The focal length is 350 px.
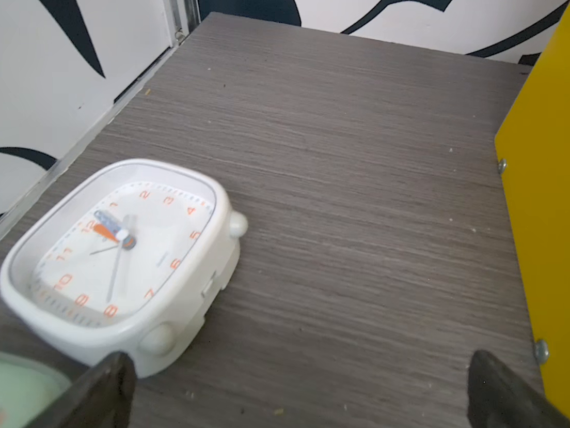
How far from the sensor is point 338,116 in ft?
0.973

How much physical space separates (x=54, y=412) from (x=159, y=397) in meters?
0.103

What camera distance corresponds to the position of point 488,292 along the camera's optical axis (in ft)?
0.661

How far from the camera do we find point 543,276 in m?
0.185

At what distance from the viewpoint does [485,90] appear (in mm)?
325

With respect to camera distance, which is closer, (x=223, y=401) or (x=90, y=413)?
(x=90, y=413)

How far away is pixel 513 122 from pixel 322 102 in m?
0.153

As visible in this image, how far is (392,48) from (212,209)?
30.2 cm

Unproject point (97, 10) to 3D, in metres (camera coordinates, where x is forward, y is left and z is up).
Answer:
(0.328, 0.184, 0.188)

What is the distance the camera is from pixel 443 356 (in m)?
0.182

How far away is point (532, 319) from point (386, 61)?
262 mm

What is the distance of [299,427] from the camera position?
164 mm

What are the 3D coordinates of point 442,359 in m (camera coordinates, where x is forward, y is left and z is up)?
(0.181, -0.080, -0.067)

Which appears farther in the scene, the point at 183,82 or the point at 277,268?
the point at 183,82

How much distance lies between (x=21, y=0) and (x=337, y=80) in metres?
0.267

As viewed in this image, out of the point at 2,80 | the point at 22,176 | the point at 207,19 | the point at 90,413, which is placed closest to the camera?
the point at 90,413

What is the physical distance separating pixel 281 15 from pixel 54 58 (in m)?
0.259

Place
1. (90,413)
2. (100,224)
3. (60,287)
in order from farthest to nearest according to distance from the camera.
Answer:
(100,224)
(60,287)
(90,413)

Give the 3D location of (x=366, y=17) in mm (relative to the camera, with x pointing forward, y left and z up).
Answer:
(395, -99, 223)

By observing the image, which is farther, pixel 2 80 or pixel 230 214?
pixel 2 80

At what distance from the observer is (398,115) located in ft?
0.979

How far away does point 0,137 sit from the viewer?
273mm

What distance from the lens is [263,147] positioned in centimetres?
27.1
